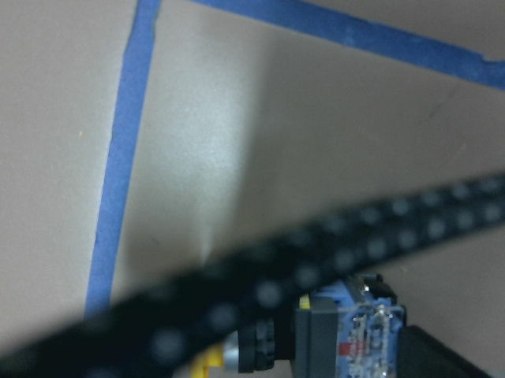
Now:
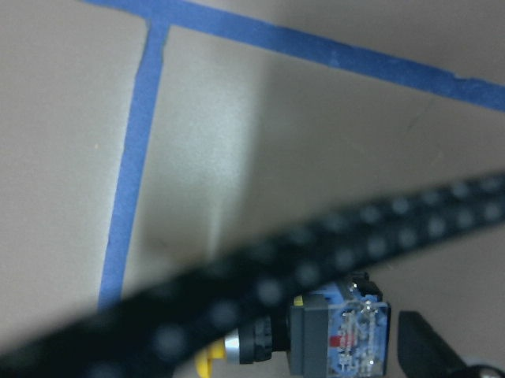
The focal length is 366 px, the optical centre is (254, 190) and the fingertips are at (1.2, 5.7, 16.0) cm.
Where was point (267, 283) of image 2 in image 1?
[267, 286]
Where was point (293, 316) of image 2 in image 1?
[298, 320]
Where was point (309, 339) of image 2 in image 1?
[315, 346]
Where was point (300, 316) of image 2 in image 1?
[306, 320]
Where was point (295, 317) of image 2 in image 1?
[301, 321]
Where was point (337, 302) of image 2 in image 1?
[347, 305]
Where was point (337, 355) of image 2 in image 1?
[346, 365]
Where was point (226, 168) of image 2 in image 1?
[225, 160]
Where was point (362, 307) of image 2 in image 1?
[375, 311]
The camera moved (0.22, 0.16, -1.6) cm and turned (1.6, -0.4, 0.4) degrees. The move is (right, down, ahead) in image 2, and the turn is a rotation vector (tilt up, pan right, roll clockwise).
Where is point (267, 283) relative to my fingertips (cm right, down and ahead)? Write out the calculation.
Match in image 1: (267, 286)
Lens distortion: small
Without the rotation = (267, 286) rotated by (-1.6, 0.4, -0.4) degrees = (270, 297)
Disparity in y = 297 - 283 = 14 px
Pixels from centre = 297 - 190 = 107 px
Depth = (focal length * move down - pixels from centre * move ahead) / disparity = (366 * 0.16 - 107 * (-1.6)) / 14 = (58.56 - (-171.2)) / 14 = 229.76 / 14 = 16.4 cm
Right of the camera = (x - centre x) * depth / focal length = (267 - 254) * 16.4 / 366 = 0.6 cm
Down from the camera = (y - centre y) * depth / focal length = (283 - 190) * 16.4 / 366 = 4.2 cm
From the fingertips = (right, down, depth) - fingertips = (0.6, 4.2, 16.4) - (1.2, 5.7, 16.0) = (-0.6, -1.5, 0.4) cm
Would closing now pinch that exact spot? maybe
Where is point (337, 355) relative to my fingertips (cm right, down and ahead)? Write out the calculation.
Match in image 1: (346, 365)
Lens distortion: small
Without the rotation = (346, 365) rotated by (-1.6, 0.4, -0.4) degrees = (351, 377)
Disparity in y = 377 - 355 = 22 px
Pixels from centre = 377 - 190 = 187 px
Depth = (focal length * move down - pixels from centre * move ahead) / disparity = (366 * 0.16 - 187 * (-1.6)) / 22 = (58.56 - (-299.2)) / 22 = 357.76 / 22 = 16.3 cm
Right of the camera = (x - centre x) * depth / focal length = (337 - 254) * 16.3 / 366 = 3.7 cm
Down from the camera = (y - centre y) * depth / focal length = (355 - 190) * 16.3 / 366 = 7.3 cm
From the fingertips = (right, down, depth) - fingertips = (3.7, 7.3, 16.3) - (1.2, 5.7, 16.0) = (2.5, 1.6, 0.3) cm
Would closing now pinch that exact spot? maybe
